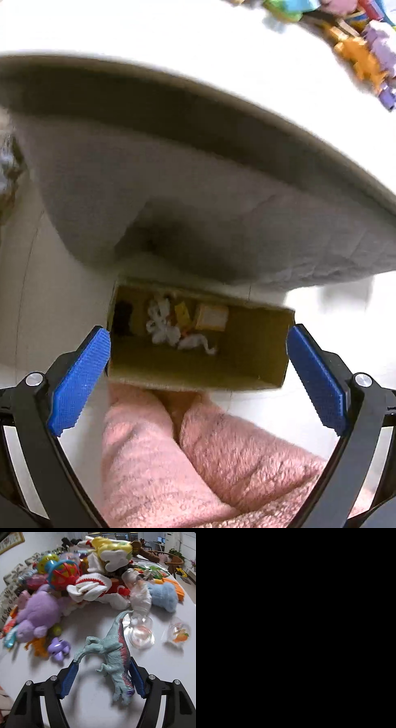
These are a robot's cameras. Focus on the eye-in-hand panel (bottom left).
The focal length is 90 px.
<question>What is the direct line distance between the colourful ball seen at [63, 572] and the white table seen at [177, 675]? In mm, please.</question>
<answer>266 mm</answer>
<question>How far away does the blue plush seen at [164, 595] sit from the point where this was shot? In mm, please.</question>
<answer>139 mm</answer>
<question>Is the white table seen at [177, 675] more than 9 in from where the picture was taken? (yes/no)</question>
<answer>no</answer>
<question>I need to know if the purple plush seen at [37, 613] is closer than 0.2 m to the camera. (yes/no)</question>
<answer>yes</answer>
